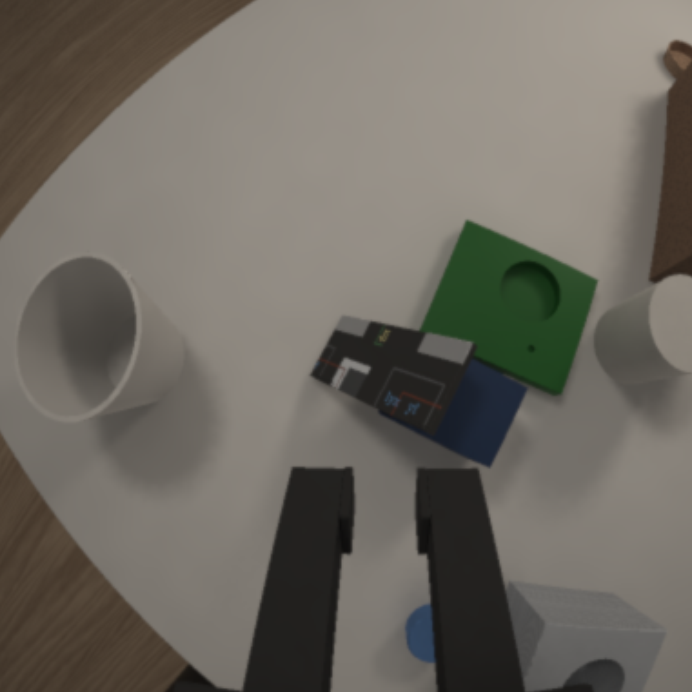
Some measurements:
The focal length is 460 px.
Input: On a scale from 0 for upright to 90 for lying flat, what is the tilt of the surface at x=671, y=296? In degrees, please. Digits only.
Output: 90
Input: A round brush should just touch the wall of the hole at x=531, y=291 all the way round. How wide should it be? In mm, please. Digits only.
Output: 41
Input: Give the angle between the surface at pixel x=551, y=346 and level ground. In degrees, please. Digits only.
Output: 0
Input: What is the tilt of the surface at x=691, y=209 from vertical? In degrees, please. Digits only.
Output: 0
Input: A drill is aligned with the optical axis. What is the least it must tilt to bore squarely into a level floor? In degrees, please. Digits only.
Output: 11
